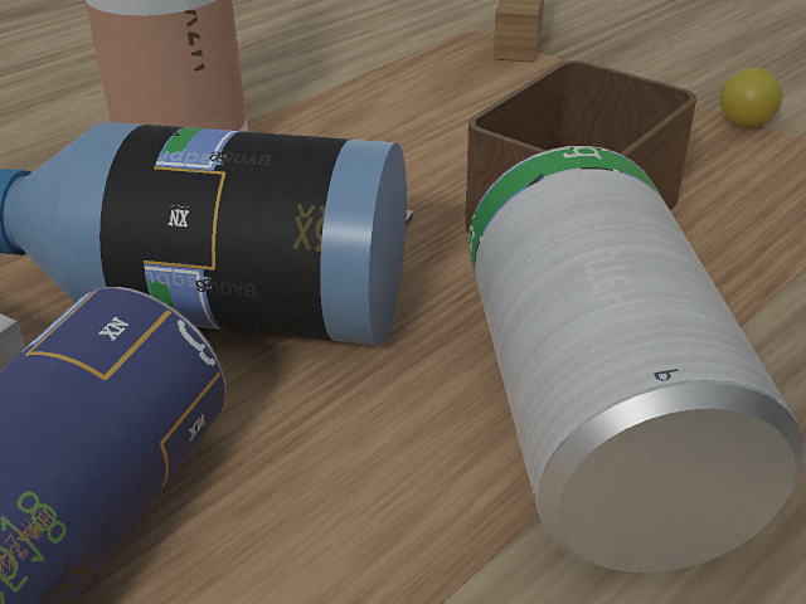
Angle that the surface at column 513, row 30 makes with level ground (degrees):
90
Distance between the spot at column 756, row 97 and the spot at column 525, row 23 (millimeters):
131
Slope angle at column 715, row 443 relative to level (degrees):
90
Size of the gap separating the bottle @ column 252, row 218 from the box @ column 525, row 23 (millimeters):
205
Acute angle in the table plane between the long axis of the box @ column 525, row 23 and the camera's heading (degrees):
11
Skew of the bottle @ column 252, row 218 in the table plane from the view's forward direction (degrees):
79
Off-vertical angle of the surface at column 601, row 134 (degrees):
0
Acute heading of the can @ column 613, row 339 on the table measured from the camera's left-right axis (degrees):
85
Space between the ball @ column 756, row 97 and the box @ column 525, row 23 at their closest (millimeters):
106
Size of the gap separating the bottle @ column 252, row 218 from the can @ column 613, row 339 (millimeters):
25
